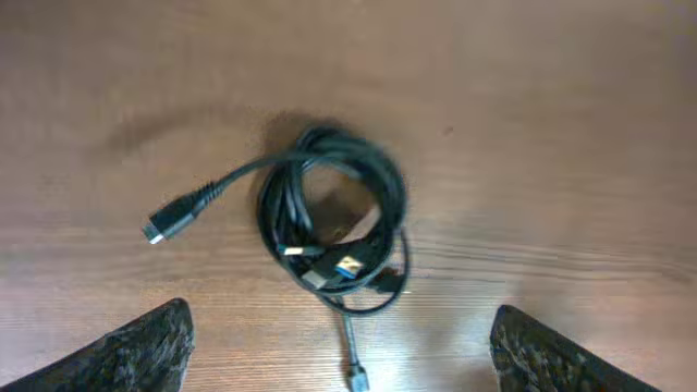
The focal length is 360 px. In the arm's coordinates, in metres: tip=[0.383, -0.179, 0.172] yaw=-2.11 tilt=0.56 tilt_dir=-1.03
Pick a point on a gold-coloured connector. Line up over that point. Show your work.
Gold-coloured connector: at (347, 265)
Where the gripper would land: (281, 248)
Offset right in the picture ≈ 0.047 m
Offset up in the picture ≈ -0.011 m
Picture right, in the arm's axes = (cos(yaw), sin(yaw)) = (cos(-2.11), sin(-2.11)) = (-0.513, -0.858)
Picture up, in the arm's axes = (-sin(yaw), cos(yaw)) = (0.858, -0.513)
Move = offset right * picture right + offset up * picture up = 0.047 * (-0.513, -0.858) + (-0.011) * (0.858, -0.513) = (-0.034, -0.035) m
Goal = tip + move = (0.383, -0.179) + (-0.034, -0.035) = (0.349, -0.214) m
Length of the move = sqrt((-0.034)^2 + (-0.035)^2) = 0.049 m
Lined up before moving (within 0.02 m)? 0.049 >= 0.02, so no
